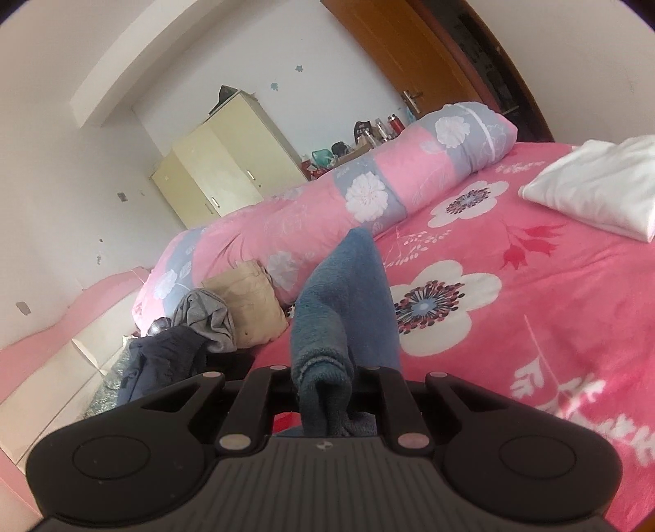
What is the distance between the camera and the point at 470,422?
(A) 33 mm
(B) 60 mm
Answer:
(B)
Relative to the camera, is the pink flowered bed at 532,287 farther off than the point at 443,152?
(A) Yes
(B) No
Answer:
(B)
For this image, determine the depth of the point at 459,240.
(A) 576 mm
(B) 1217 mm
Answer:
(A)
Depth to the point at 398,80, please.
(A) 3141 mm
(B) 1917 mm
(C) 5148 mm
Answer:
(B)
